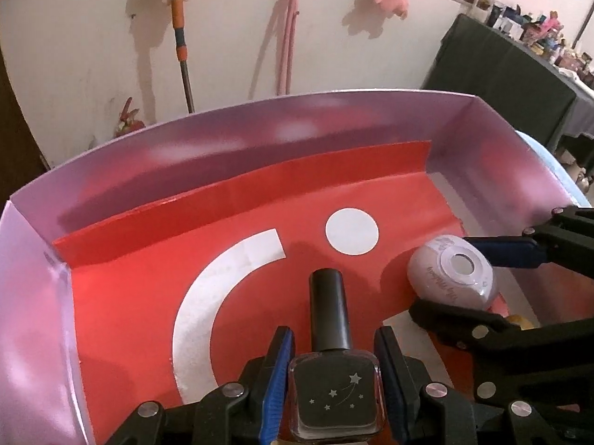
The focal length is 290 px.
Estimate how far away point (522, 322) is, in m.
0.139
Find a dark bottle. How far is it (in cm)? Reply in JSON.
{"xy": [336, 403], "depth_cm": 9.1}
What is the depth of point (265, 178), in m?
0.154
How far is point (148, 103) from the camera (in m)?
0.793
